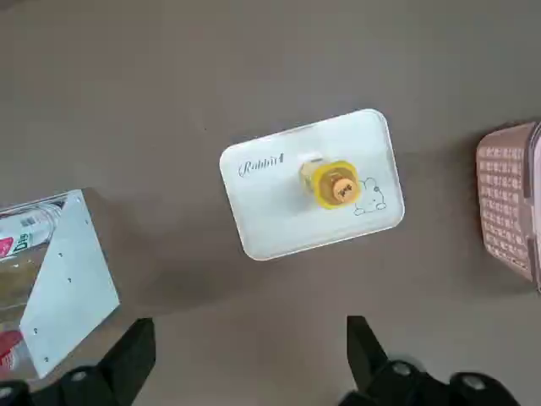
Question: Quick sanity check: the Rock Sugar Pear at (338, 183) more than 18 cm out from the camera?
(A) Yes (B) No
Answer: A

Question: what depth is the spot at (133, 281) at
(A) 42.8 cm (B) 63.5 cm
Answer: B

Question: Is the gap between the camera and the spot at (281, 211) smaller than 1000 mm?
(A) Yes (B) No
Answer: A

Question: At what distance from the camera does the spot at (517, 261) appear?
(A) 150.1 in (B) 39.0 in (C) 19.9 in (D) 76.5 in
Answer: C

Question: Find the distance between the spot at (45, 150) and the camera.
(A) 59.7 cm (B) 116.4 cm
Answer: A

